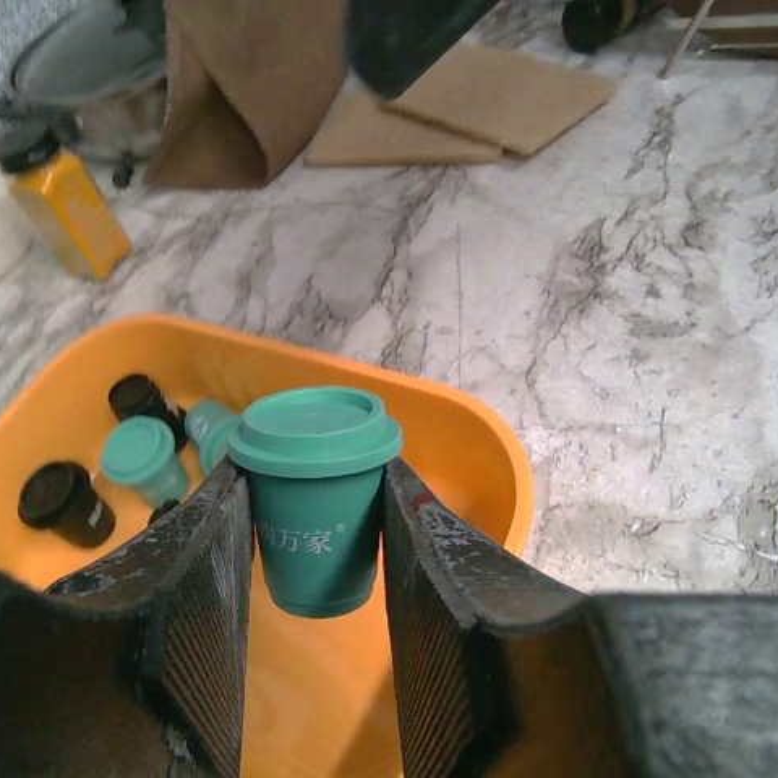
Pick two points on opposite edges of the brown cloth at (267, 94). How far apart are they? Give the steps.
True size ≈ 13.3 cm
Opposite edges: (169, 94), (334, 94)
Apparent size = 334 - 169 = 165 px
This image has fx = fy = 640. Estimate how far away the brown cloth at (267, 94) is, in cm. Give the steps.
Depth = focal length * true size / apparent size = 640 * 13.3 / 165 = 51.6 cm
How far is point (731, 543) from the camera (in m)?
0.250
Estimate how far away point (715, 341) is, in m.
0.309
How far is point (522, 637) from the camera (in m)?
0.043
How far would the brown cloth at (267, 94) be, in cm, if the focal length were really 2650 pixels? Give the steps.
Depth = focal length * true size / apparent size = 2650 * 13.3 / 165 = 213.6 cm
